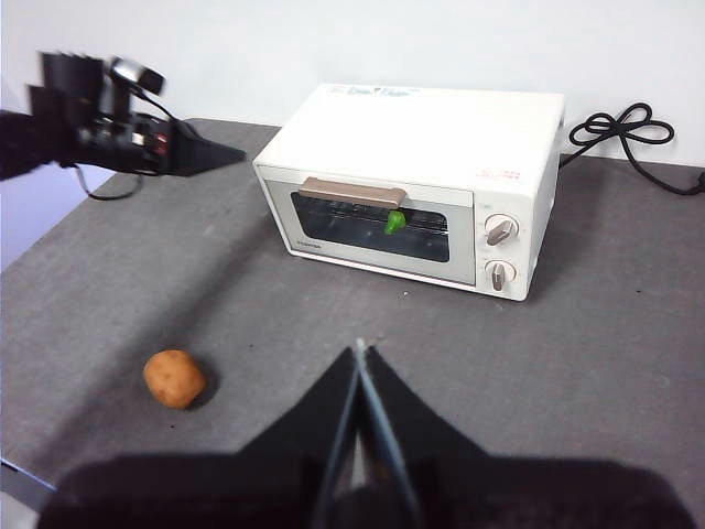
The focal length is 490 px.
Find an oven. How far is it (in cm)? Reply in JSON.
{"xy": [442, 131], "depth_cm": 63.0}
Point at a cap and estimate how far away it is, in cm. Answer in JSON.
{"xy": [392, 222], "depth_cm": 63.6}
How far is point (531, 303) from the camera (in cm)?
67.3
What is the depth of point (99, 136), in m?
0.53
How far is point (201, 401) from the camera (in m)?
0.65
